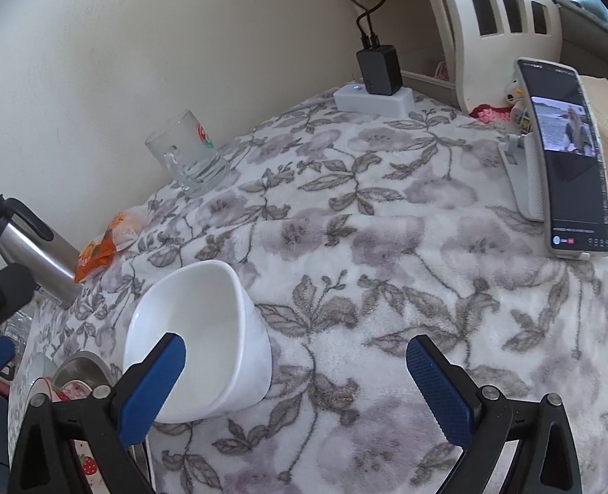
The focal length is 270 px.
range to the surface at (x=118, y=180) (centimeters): 44.0
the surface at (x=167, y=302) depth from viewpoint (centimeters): 18.8
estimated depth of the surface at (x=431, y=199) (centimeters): 21.1
